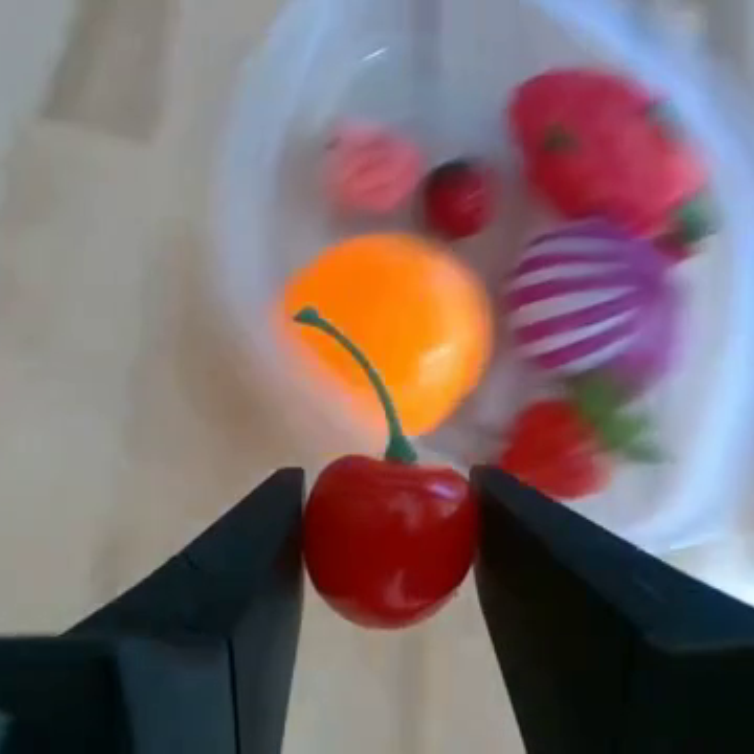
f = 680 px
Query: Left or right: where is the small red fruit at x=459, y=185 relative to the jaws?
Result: right
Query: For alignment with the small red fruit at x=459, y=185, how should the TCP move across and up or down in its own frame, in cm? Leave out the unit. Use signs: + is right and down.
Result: 2.8, -3.8
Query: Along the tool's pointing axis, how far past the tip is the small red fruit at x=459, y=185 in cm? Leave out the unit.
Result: 11.7
